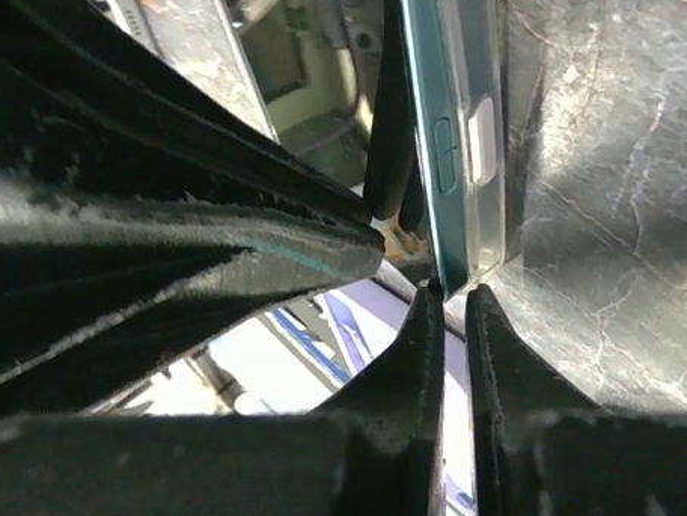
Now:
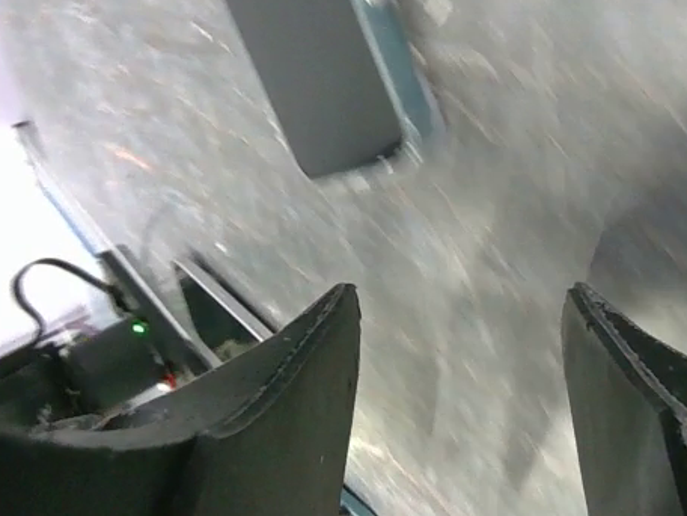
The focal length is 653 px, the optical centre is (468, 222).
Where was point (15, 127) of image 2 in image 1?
out of view
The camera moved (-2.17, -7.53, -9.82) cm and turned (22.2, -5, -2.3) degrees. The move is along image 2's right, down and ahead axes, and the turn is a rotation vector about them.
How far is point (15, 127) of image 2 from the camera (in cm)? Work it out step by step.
In image 1: out of view, so can't triangulate
Estimated depth ≈ 68.0 cm
